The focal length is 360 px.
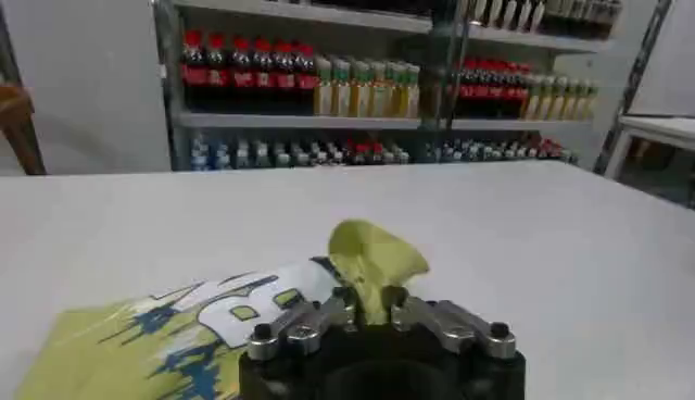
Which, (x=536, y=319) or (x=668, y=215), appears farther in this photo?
(x=668, y=215)

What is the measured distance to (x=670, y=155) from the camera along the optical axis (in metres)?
3.109

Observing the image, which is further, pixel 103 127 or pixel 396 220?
pixel 103 127

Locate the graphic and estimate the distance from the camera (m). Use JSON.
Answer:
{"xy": [234, 310], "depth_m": 0.286}

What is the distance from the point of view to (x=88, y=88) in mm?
1522

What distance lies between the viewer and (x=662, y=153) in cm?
309.8

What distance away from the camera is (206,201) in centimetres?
46.0

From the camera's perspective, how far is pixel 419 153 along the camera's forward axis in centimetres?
150.6

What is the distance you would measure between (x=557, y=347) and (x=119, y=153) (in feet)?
6.170

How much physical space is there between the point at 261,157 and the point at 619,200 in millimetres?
1052

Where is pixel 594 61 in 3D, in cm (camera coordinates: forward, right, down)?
(205.2, 142.1, -82.6)

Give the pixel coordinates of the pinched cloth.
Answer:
(375, 260)

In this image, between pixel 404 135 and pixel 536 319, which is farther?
pixel 404 135

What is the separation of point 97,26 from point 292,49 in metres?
0.870

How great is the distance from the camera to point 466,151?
161.7 cm

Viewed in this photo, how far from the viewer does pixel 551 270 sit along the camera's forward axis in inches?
15.10

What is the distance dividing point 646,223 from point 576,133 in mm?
2068

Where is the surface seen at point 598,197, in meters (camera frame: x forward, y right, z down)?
(0.606, 0.427, -0.012)

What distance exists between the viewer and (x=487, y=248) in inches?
16.25
